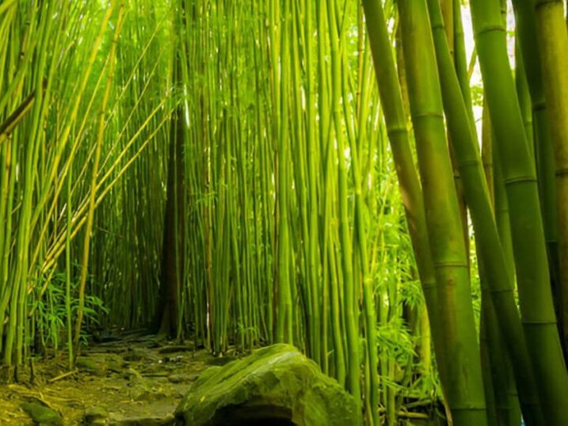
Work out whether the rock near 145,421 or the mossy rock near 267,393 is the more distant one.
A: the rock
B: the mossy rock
A
